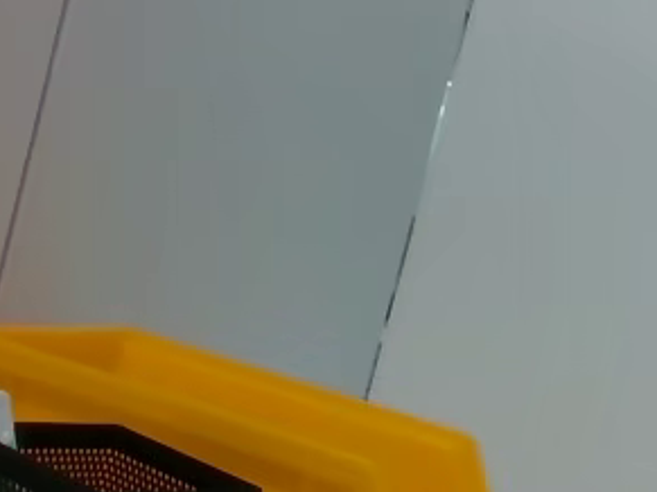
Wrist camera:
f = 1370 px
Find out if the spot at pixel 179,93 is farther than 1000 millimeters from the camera no
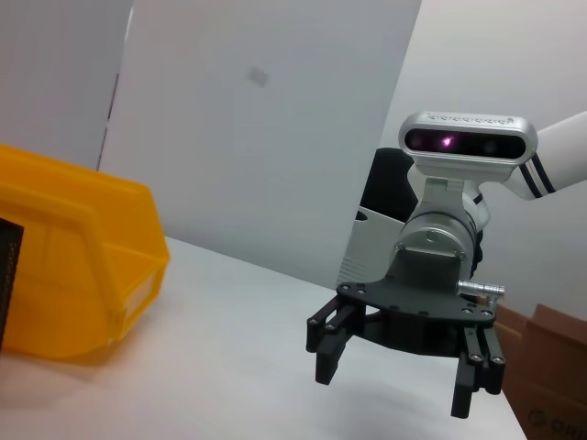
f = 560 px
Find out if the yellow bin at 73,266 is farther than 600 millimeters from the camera no
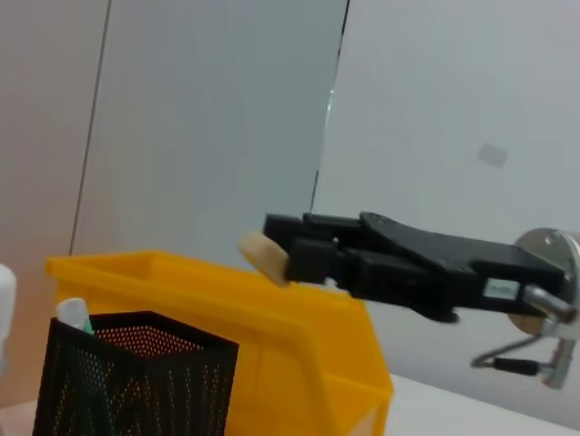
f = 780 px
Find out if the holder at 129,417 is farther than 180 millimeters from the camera yes
